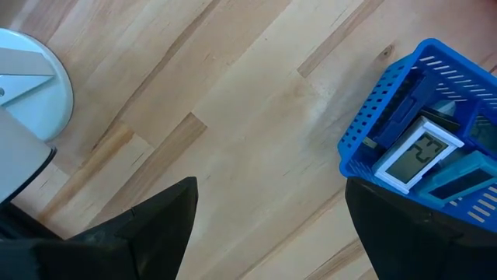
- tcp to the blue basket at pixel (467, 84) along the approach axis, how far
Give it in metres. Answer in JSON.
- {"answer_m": 0.102}
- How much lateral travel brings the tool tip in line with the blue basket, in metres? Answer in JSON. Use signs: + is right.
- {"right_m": 0.158}
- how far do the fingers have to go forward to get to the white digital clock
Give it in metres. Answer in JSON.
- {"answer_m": 0.097}
